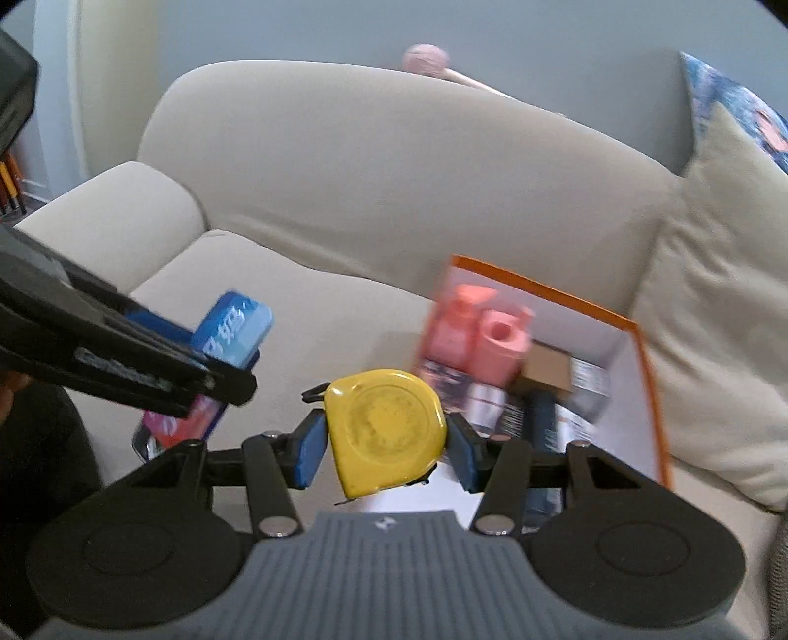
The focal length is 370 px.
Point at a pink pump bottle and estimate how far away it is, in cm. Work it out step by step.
Position in the image: (452, 340)
Opposite edges: (439, 314), (476, 330)
Apparent span = sqrt((476 - 439)**2 + (330 - 314)**2) = 40 px
True span ~ 3.9 cm
Depth = focal length * true span / apparent span = 370 * 3.9 / 40 = 36.1 cm
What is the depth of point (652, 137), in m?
0.447
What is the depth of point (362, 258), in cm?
50.9
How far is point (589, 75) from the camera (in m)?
0.434
